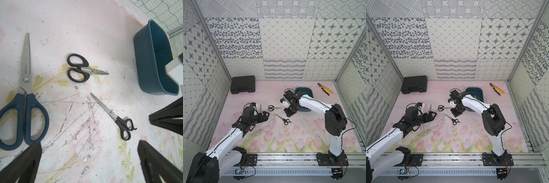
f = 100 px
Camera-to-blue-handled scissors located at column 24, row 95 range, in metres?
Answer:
0.153 m.
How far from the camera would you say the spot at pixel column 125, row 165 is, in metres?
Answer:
0.250 m.
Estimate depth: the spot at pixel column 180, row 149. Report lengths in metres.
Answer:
0.442 m.
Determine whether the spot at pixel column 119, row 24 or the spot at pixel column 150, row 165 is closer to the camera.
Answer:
The spot at pixel column 150, row 165.
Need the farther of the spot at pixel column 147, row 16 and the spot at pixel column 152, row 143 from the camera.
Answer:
The spot at pixel column 147, row 16.
